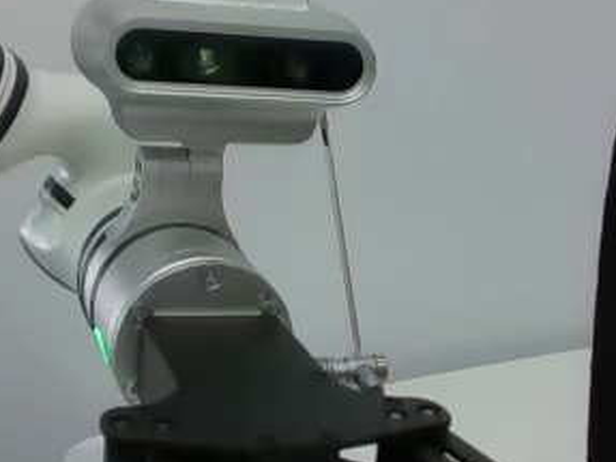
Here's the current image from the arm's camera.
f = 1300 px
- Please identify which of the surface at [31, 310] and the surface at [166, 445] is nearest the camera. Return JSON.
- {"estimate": "surface at [166, 445]"}
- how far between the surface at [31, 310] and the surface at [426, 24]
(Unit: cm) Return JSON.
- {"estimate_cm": 31.1}
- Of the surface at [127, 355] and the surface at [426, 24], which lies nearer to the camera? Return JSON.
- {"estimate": "surface at [127, 355]"}
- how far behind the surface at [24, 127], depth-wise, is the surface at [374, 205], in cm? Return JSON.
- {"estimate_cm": 31.5}
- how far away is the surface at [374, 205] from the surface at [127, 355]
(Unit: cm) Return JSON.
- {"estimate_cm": 43.9}
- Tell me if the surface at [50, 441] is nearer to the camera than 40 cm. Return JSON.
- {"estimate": false}
